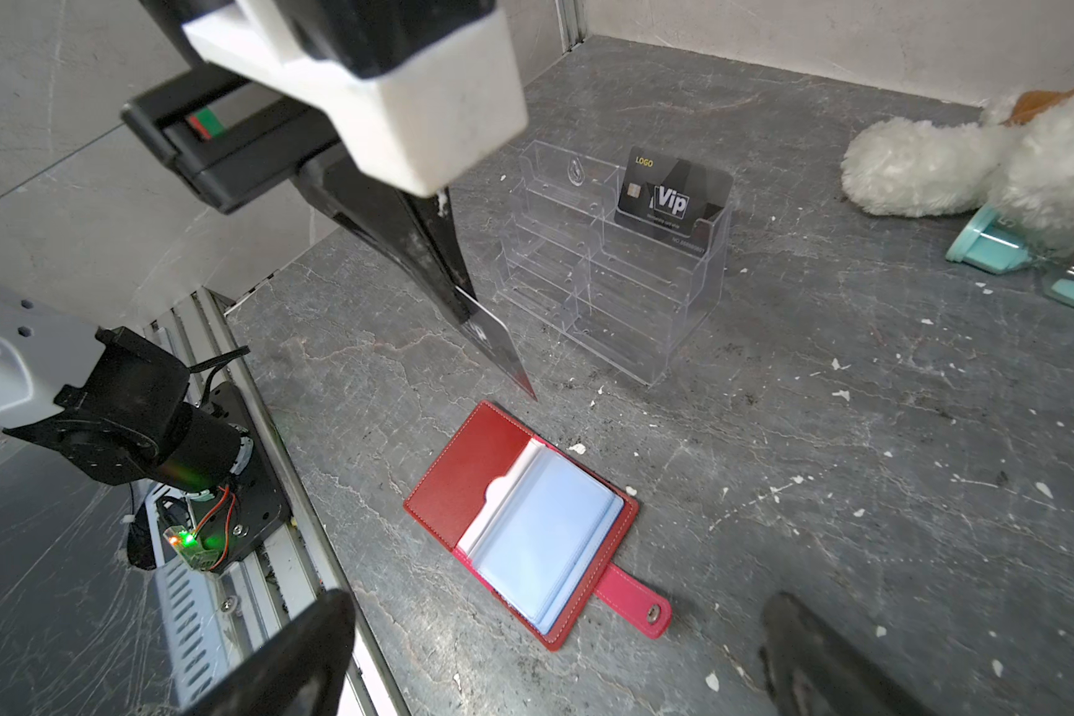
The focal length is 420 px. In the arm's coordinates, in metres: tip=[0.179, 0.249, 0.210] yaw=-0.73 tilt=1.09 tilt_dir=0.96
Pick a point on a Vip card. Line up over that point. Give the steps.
Vip card: at (673, 193)
Where the gripper would land: (626, 653)
Gap right in the image ≈ 0.069 m
Gap up in the image ≈ 0.269 m
Image right, in the arm's axes = (cos(yaw), sin(yaw)) = (cos(-0.73), sin(-0.73)) = (0.745, -0.667)
Image up, in the arm's axes = (-sin(yaw), cos(yaw)) = (0.667, 0.745)
Move = gap right × image right + gap up × image up = 0.069 × (0.745, -0.667) + 0.269 × (0.667, 0.745) = (0.231, 0.154) m
Goal = tip + move = (0.179, 0.249) + (0.231, 0.154) = (0.410, 0.403) m
Length of the move = √(0.231² + 0.154²) = 0.278 m
Lined up before moving (within 0.02 m)? 0.278 ≥ 0.02, so no
